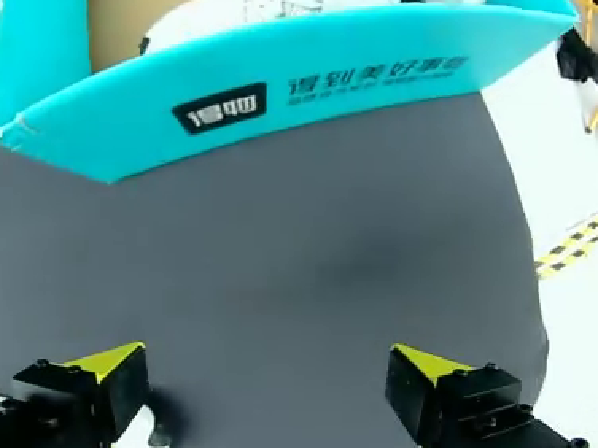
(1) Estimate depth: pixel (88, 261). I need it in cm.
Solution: The distance from the camera to pixel (88, 261) is 26.3cm.
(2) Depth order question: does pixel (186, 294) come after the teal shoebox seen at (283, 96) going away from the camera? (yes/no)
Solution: Yes.
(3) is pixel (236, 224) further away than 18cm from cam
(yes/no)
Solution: Yes.
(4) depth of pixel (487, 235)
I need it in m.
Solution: Pixel (487, 235) has a depth from the camera of 0.301m.
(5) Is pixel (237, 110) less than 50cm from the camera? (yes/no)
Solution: Yes.
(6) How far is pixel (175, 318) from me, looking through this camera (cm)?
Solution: The camera sees pixel (175, 318) at a depth of 26.9cm.
